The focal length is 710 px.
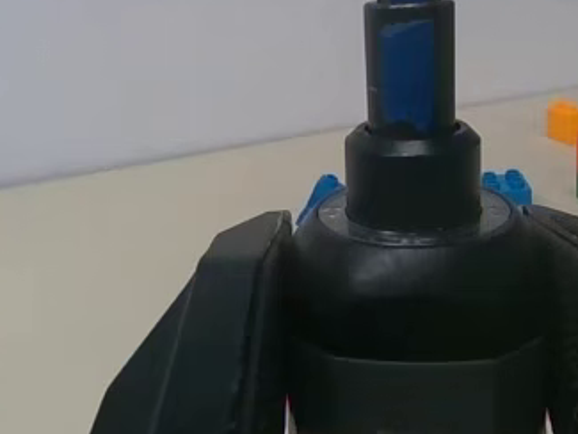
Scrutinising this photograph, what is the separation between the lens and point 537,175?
19.62 inches

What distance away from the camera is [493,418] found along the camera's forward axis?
8.0cm

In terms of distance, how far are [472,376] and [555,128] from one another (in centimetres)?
53.7

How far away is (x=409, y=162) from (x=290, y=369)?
0.030 m

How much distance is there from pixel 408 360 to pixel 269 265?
0.74 inches

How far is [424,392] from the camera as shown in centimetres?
7.8

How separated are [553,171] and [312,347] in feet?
1.519

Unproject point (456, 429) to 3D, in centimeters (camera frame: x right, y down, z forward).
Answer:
(1.9, 2.4, 7.9)

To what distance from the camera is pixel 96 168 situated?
0.649m

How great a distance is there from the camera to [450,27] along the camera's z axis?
0.078 meters

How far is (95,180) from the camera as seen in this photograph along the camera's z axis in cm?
60.8

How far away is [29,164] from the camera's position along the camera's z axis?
63.9 centimetres

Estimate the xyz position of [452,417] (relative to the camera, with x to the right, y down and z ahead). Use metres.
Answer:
(0.018, 0.022, 0.079)

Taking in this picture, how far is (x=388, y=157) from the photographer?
80mm

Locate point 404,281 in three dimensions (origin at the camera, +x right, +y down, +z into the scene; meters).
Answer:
(0.013, 0.007, 0.078)

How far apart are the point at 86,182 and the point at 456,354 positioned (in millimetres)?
563

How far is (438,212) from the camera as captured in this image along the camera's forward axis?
8.1 centimetres
